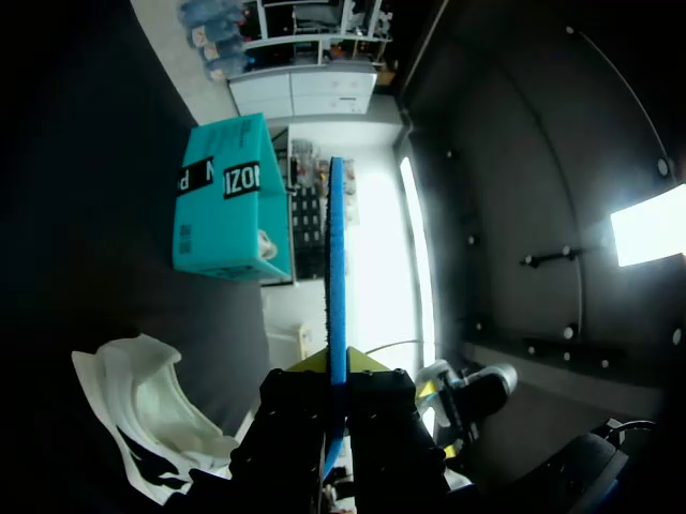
[request] How far back is pixel (313, 89) relative to pixel (212, 368), as seen by the camera? Use a full sentence.
[reply] Subtracting the depth of pixel (212, 368) from that of pixel (313, 89) gives 1.93 m.
[request] Find which of pixel (475, 345) and pixel (465, 304) lies farther from the camera. Use a full sentence.
[reply] Of pixel (475, 345) and pixel (465, 304), the more distant from the viewpoint is pixel (465, 304).
[request] camera to pixel (445, 213) distance pls
Use a full sentence.
[reply] By my estimate, pixel (445, 213) is 3.14 m from the camera.
[request] distance camera pixel (243, 273)
Use a full sentence.
[reply] Along the camera's viewing axis, pixel (243, 273) is 0.46 m out.
